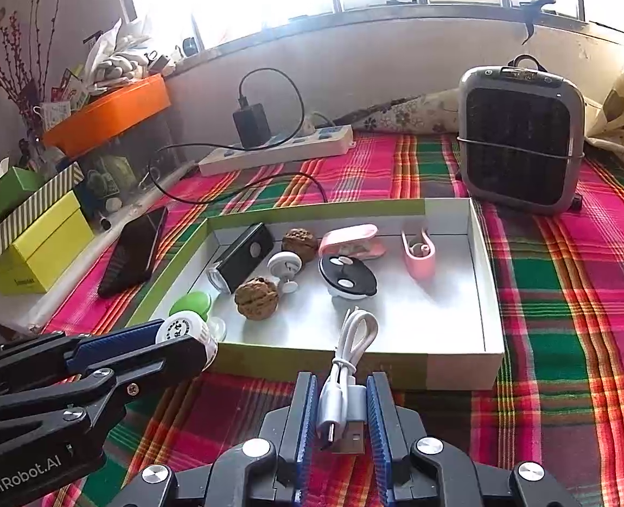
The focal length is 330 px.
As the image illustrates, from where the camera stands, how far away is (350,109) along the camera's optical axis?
0.547m

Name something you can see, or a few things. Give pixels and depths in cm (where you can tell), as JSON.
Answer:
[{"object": "bundled white USB cable", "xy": [355, 334]}, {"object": "bottle", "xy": [182, 326], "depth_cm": 14.7}]

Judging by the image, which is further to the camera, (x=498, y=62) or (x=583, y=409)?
(x=498, y=62)

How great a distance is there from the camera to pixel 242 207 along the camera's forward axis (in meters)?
0.397

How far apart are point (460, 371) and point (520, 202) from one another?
19.8 cm

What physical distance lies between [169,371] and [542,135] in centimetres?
30.4

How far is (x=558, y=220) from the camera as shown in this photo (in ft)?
0.819

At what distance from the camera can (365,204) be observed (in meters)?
0.266

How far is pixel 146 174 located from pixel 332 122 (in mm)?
371

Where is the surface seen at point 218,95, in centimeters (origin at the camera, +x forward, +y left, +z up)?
(59.5, 18.8, 31.7)

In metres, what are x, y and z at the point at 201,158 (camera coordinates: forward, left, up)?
(0.683, 0.242, 0.211)

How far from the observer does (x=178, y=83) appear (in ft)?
1.953

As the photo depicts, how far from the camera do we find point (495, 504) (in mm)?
51

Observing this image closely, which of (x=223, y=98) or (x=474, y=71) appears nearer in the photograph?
(x=474, y=71)

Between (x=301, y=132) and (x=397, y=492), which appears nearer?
(x=397, y=492)

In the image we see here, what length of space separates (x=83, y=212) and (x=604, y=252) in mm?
815

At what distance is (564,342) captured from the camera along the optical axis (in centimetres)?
15.7

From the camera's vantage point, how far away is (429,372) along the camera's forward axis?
149mm
